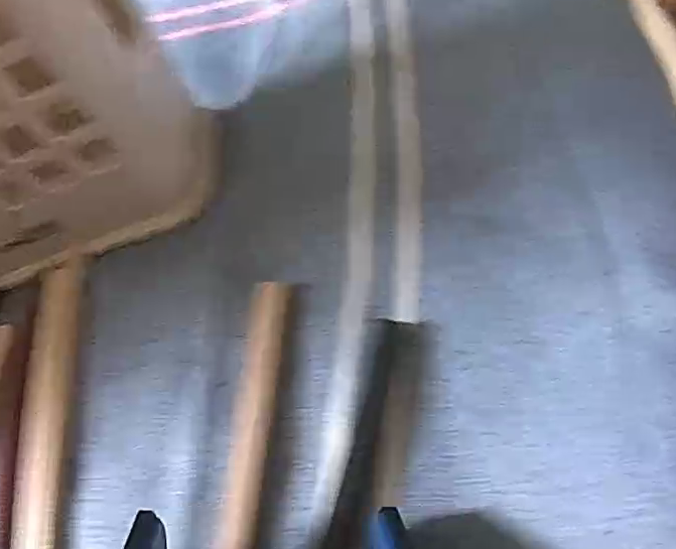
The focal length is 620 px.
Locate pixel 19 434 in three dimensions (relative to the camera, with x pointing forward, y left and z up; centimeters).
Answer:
(16.7, 9.7, -4.7)

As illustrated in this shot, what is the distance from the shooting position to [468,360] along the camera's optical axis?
5.41 inches

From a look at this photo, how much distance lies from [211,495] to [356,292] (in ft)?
0.202

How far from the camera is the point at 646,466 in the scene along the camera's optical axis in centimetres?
10.7

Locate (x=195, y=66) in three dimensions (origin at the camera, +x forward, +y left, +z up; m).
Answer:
(0.240, 0.055, 0.086)

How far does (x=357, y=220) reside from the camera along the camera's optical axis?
0.170 meters

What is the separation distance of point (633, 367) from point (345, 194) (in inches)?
3.62

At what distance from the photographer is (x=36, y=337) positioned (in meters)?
0.188

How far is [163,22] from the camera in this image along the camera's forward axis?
26.1 cm

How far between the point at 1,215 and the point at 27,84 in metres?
0.056

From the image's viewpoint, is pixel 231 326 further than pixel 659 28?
No

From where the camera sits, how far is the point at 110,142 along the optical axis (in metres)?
0.170

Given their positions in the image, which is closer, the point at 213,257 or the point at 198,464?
the point at 198,464

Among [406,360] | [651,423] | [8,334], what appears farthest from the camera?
[8,334]

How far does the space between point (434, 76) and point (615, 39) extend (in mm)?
59

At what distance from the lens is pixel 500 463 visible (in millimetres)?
121

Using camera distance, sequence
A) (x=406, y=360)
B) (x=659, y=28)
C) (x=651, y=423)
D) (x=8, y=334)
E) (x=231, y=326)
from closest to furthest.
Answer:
(x=651, y=423), (x=406, y=360), (x=231, y=326), (x=8, y=334), (x=659, y=28)

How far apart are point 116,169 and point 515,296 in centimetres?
11.9

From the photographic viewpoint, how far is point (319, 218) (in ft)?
0.576

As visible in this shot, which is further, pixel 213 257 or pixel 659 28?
pixel 659 28

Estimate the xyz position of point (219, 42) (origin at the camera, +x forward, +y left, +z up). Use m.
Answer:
(0.245, 0.047, 0.098)

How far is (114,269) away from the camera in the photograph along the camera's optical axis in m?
0.195

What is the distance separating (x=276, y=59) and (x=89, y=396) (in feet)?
0.450
